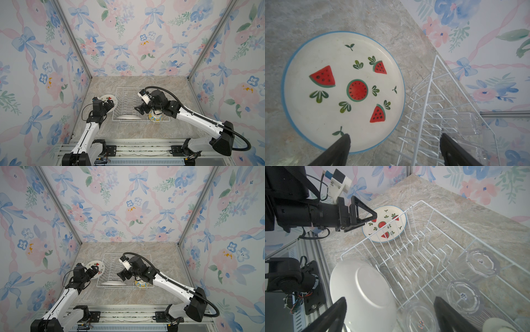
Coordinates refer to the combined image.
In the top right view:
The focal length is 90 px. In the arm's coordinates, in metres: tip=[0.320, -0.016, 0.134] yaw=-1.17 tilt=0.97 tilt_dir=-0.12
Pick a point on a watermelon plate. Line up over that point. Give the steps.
Watermelon plate: pixel (344, 92)
Going straight down, the gripper lands at: (362, 131)
Error right in the picture ≈ -0.040 m
Error up in the picture ≈ 0.062 m
Picture right, in the arm's axes = (cos(yaw), sin(yaw)) = (cos(-1.17), sin(-1.17)) = (0.390, -0.921)
Picture up, in the arm's axes = (-sin(yaw), cos(yaw)) = (0.921, 0.390)
Move = error right × picture right + error up × picture up = -0.040 × (0.390, -0.921) + 0.062 × (0.921, 0.390) = (0.042, 0.061) m
Target = tip + move = (0.320, -0.016) + (0.042, 0.061) = (0.362, 0.045) m
Length of the move = √(0.042² + 0.061²) = 0.074 m
Lined up before moving (within 0.02 m)? 0.074 ≥ 0.02, so no
